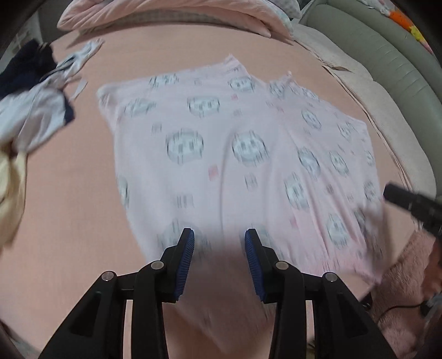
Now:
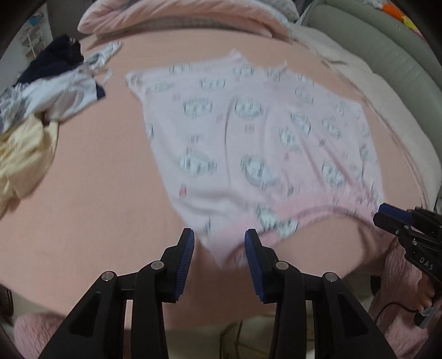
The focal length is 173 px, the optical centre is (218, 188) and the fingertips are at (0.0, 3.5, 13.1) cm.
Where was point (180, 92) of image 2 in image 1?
[162, 119]
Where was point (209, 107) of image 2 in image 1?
[200, 146]
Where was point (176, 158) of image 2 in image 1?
[158, 234]
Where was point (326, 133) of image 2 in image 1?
[334, 170]
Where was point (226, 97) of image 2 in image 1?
[220, 127]
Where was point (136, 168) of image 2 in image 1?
[113, 238]
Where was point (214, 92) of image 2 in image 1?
[206, 120]
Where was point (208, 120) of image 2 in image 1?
[199, 170]
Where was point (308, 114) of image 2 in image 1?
[316, 145]
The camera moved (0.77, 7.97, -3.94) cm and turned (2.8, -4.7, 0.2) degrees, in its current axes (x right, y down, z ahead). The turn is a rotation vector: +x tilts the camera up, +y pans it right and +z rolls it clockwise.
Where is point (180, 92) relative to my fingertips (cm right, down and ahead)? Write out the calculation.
Match in image 1: (162, 119)
Lens distortion: too large to triangulate
Depth by eye ~ 24.6 cm
Right of the camera ~ -6.2 cm
Down from the camera ~ -15.8 cm
From the fingertips = (right, down, depth) - fingertips = (-6.2, -15.8, 24.6) - (0.0, 3.5, 13.1) = (-6.2, -19.3, 11.5) cm
If I closed now, would that point be between the fingertips? no
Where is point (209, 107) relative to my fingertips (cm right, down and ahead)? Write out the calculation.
Match in image 1: (200, 146)
Lens distortion: too large to triangulate
Depth by eye ~ 23.0 cm
Right of the camera ~ -1.2 cm
Down from the camera ~ -11.8 cm
From the fingertips = (right, down, depth) - fingertips = (-1.2, -11.8, 23.0) - (0.0, 3.5, 13.1) = (-1.2, -15.3, 9.9) cm
If I closed now, would that point be between the fingertips? no
